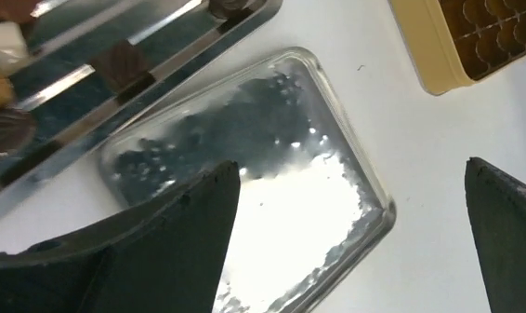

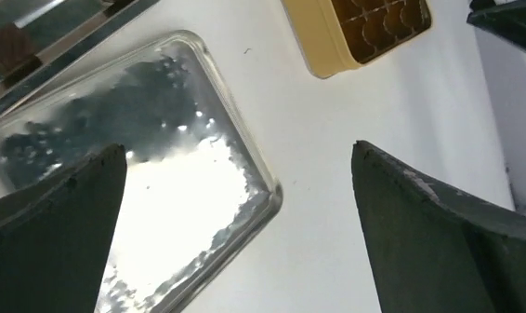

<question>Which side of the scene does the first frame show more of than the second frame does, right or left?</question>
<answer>left</answer>
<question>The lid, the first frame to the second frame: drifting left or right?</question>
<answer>left</answer>
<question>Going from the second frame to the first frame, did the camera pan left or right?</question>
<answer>left</answer>
